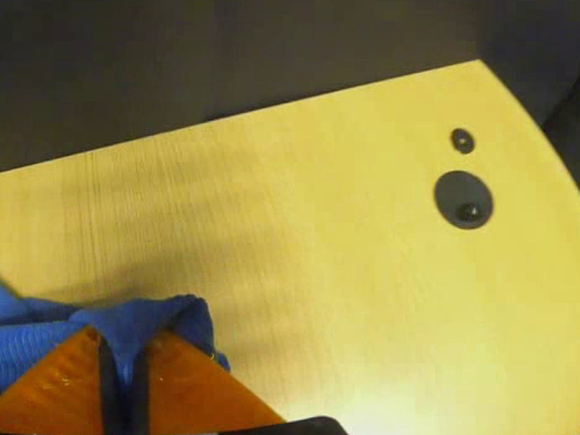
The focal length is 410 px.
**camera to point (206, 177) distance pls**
0.310 m

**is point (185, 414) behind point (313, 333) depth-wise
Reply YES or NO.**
NO

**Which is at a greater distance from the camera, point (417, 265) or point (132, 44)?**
point (417, 265)

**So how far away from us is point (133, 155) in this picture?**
0.310 m

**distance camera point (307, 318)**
0.266 m

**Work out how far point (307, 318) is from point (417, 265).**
0.093 m

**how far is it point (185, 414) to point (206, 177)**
0.245 m

